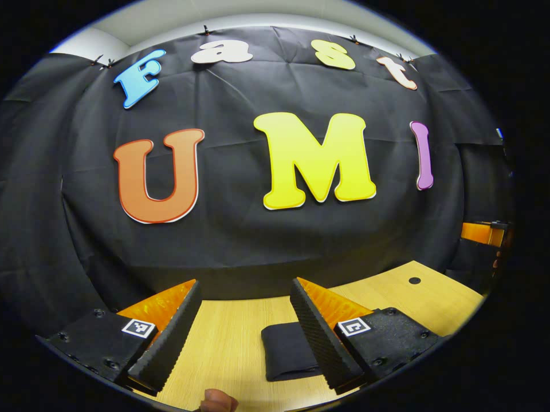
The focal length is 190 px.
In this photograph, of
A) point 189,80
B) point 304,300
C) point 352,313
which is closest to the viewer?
point 352,313

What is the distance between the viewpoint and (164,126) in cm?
40.8

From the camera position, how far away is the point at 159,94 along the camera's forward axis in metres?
0.39

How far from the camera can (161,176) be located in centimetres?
42.2

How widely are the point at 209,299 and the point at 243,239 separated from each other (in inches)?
11.15

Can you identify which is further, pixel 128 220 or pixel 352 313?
pixel 128 220

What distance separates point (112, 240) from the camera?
1.311ft

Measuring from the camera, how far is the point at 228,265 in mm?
475

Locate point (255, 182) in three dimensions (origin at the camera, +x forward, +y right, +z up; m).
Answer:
(0.459, -0.049, 0.067)

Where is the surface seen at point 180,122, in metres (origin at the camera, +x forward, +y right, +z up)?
(0.414, -0.253, 0.271)

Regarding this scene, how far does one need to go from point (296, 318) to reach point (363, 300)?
0.719ft

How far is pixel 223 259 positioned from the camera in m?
0.47

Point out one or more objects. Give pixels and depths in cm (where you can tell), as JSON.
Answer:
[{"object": "black cloth wall", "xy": [239, 246], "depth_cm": 47.3}, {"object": "wooden table", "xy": [227, 338], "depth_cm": 34.0}, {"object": "folded jeans", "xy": [289, 349]}]

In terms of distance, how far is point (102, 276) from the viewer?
0.38 metres

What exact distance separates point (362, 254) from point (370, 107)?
54.5 centimetres

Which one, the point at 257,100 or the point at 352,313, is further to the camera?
the point at 257,100

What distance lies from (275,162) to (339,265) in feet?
1.32

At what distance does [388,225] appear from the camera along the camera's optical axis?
1.713 ft
